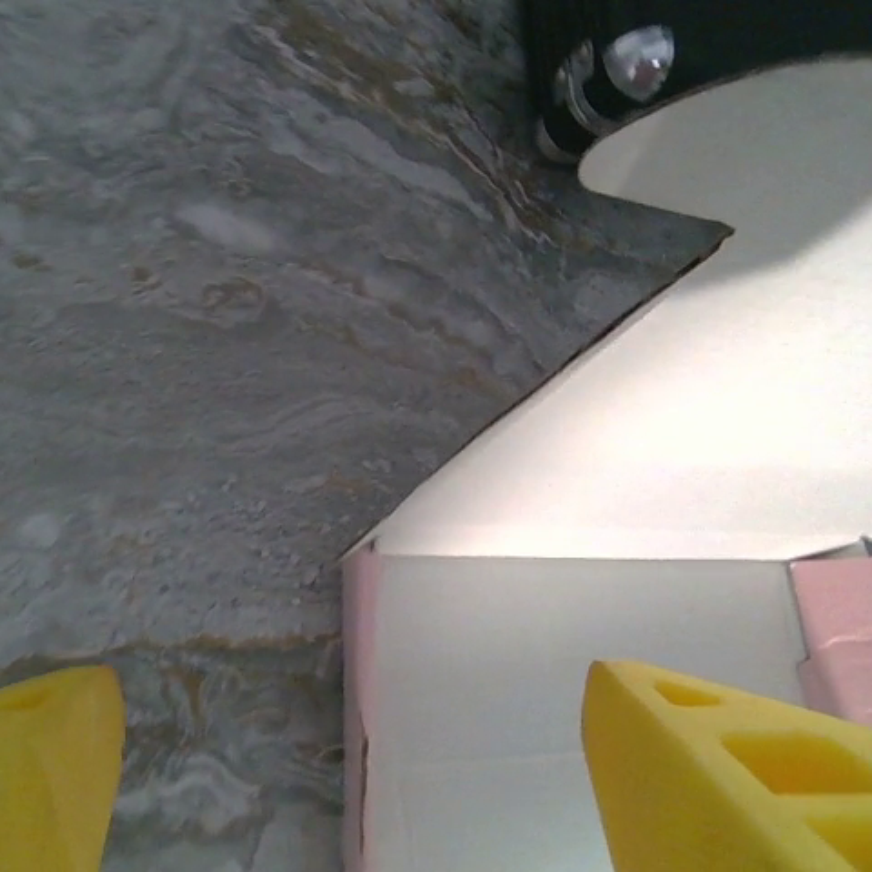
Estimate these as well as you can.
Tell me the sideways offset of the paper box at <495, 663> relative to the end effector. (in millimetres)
50 millimetres right

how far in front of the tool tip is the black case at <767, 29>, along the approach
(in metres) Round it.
approximately 0.21 metres

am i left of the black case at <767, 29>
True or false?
true

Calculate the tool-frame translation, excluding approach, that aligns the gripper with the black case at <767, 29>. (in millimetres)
144 millimetres right / 94 millimetres up

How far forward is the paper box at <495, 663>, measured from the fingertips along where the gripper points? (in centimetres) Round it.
approximately 12 centimetres

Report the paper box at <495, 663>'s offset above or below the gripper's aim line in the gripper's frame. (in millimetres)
103 millimetres down

